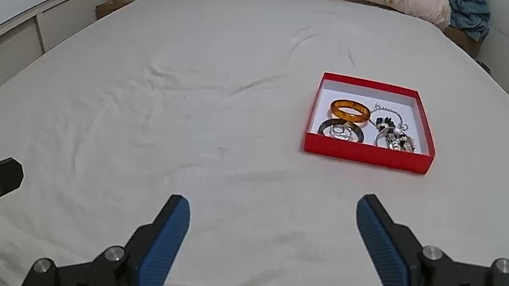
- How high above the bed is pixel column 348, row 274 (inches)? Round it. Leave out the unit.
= 0
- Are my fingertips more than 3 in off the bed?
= yes
